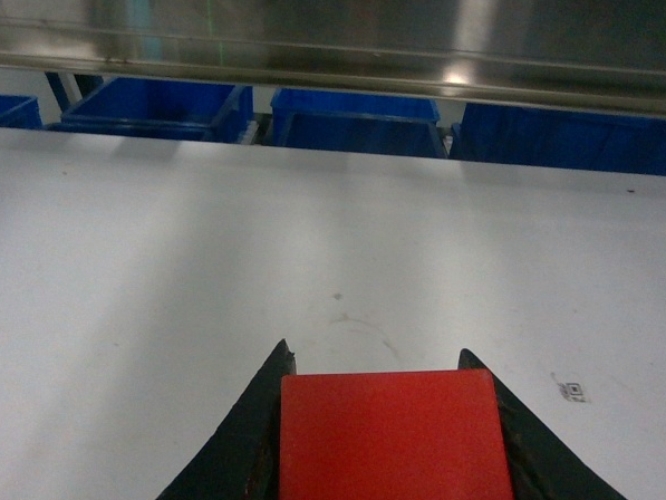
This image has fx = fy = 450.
1. closest to cam between pixel (7, 439) and the red magnetic block near (393, 443)?
the red magnetic block near (393, 443)
2. closest to cam between pixel (115, 364) and pixel (582, 285)?
pixel (115, 364)
3. closest to cam between pixel (446, 406) and pixel (122, 325)?
pixel (446, 406)
4. Taking 400 millimetres as the threshold, is pixel (391, 294) beyond it from the camera? (yes/no)
no
